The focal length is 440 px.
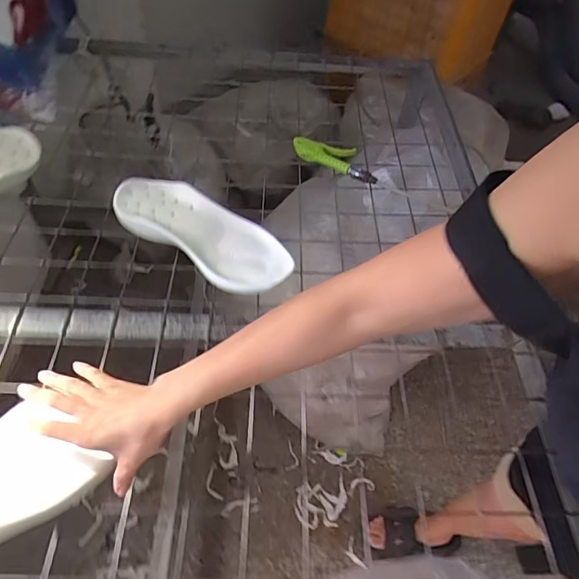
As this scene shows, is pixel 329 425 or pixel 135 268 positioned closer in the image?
pixel 135 268

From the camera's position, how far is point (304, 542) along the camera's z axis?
112.5cm

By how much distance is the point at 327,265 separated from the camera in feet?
3.34

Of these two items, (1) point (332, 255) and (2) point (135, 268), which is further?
(1) point (332, 255)

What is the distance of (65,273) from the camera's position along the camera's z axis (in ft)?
2.12

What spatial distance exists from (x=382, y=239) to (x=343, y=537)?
821mm

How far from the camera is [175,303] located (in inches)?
24.57

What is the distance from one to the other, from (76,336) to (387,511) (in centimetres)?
96.1

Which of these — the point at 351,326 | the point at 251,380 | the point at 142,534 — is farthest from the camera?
the point at 142,534

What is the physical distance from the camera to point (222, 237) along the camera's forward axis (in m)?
0.67

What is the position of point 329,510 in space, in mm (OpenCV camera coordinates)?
(108, 590, 1170)

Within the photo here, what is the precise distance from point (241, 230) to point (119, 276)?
0.20m

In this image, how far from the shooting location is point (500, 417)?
51.60 inches

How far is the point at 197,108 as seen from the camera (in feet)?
4.30

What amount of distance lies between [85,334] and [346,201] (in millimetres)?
502

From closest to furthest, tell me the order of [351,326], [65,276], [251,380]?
[351,326]
[251,380]
[65,276]

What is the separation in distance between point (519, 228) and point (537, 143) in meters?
2.21

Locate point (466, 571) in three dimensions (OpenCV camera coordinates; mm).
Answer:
(178, 283, 439)

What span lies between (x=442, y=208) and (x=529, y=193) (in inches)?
21.68

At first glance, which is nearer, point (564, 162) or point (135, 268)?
point (564, 162)

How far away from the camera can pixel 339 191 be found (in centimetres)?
79.3

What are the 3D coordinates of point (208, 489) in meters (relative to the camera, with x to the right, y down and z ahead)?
(-0.219, 0.538, 1.180)

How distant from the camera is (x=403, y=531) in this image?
1090 millimetres
